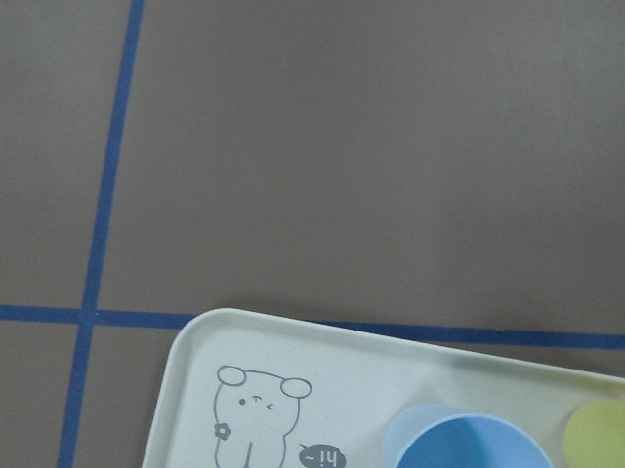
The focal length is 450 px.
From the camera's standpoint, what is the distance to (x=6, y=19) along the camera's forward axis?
13.26 inches

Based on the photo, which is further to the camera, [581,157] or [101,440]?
[581,157]

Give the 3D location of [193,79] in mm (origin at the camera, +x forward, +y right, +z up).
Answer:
(327, -86, 113)

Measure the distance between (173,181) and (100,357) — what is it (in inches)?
4.86

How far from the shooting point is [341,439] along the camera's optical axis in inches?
10.93

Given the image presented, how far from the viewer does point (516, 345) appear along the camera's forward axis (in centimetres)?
29.0

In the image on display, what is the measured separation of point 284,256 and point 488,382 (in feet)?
0.496

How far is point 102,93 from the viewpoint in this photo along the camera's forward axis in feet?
1.064

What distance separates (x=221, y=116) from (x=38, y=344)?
0.193 m

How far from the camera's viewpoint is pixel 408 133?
0.318 meters

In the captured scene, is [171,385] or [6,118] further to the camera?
[6,118]

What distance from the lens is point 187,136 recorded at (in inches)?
12.52

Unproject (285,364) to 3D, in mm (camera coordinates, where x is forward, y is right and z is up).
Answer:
(286, -17, -80)

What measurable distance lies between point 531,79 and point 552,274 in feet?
0.463

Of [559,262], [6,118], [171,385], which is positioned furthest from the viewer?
[6,118]

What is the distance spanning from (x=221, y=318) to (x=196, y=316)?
19 mm

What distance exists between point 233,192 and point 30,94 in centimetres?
16.6

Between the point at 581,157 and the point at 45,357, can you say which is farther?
the point at 581,157

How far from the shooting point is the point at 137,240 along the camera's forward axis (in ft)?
0.996

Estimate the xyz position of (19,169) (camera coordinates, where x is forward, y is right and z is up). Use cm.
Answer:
(31.3, -20.3, 4.7)

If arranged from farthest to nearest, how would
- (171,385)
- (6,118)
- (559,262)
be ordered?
(6,118) > (559,262) > (171,385)

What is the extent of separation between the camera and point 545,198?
309mm

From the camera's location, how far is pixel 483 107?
0.322 metres
